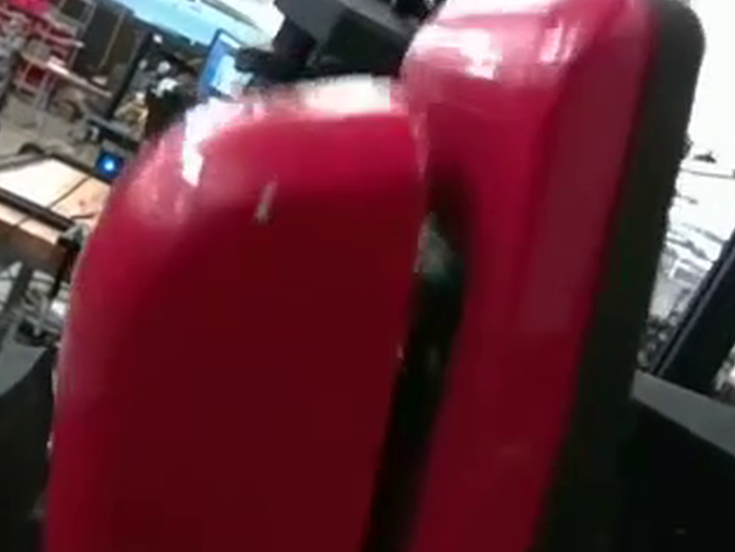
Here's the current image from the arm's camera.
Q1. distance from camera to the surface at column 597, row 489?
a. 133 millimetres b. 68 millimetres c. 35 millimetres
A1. b

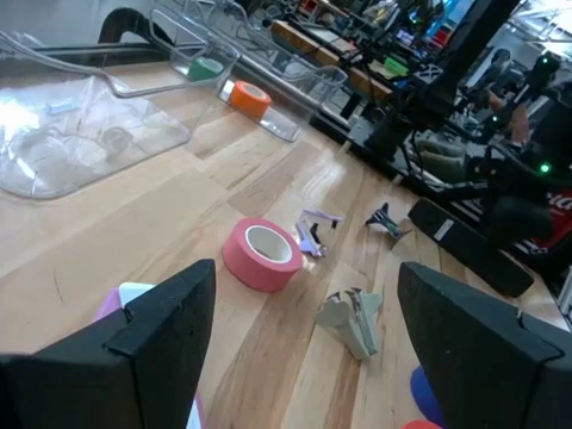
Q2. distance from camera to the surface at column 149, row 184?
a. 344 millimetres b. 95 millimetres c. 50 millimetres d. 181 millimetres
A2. a

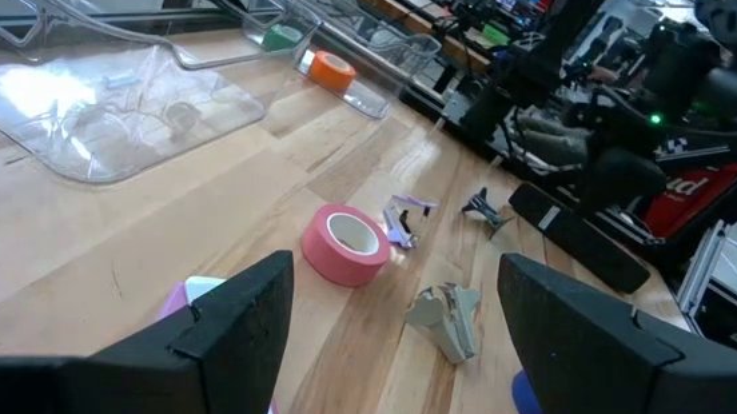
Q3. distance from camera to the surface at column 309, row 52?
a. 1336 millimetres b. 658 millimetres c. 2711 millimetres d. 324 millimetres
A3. b

